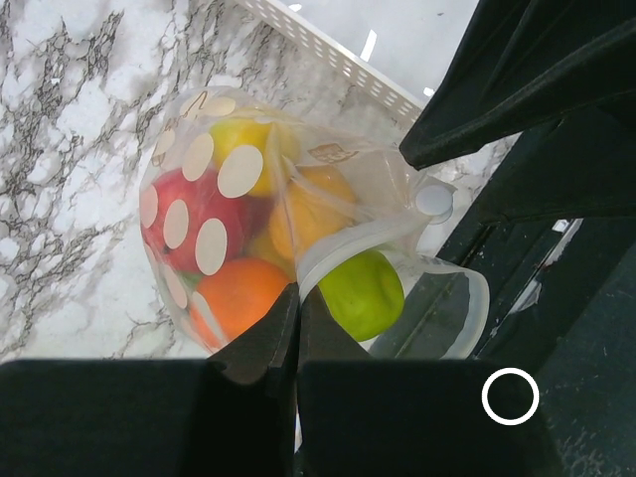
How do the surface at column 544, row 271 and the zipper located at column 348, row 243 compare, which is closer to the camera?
The zipper located at column 348, row 243.
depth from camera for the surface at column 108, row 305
Around 39.2 cm.
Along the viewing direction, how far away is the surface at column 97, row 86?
Around 36.8 cm.
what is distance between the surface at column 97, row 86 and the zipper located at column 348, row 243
Around 35.3 cm.
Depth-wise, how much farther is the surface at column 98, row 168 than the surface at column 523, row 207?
Around 22.3 cm.
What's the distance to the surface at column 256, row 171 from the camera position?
Around 19.8 cm.
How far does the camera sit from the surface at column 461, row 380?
Around 3.2 cm.
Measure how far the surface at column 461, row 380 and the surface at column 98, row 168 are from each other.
Around 42.2 cm.
